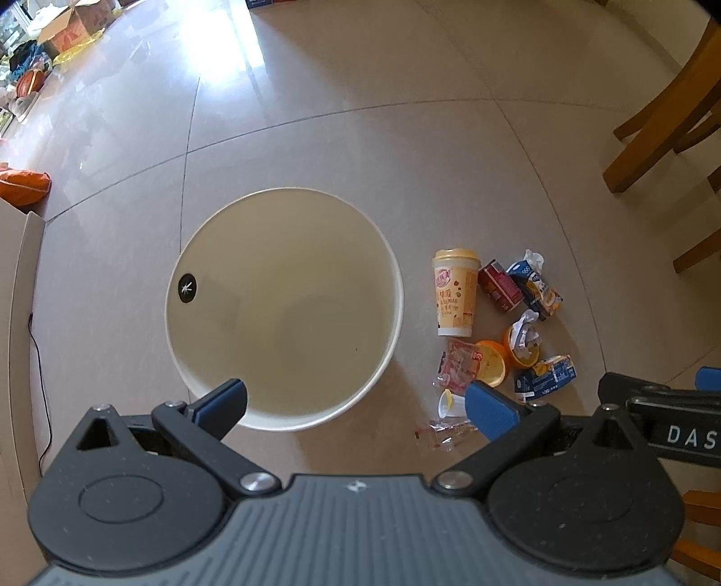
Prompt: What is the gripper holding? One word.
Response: Nothing

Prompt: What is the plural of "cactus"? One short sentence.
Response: The plural of "cactus" is "cacti" or "cactuses".

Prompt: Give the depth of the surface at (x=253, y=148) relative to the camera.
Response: 636 millimeters.

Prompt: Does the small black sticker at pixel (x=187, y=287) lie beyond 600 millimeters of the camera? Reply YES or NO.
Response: NO.

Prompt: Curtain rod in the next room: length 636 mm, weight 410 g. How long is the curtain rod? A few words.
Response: 636 mm long

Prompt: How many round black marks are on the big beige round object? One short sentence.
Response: There is one round black mark on it.

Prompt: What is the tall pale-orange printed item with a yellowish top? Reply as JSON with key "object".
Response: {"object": "cup"}

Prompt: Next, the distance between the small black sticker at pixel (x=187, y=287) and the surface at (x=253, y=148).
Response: 448 millimeters.

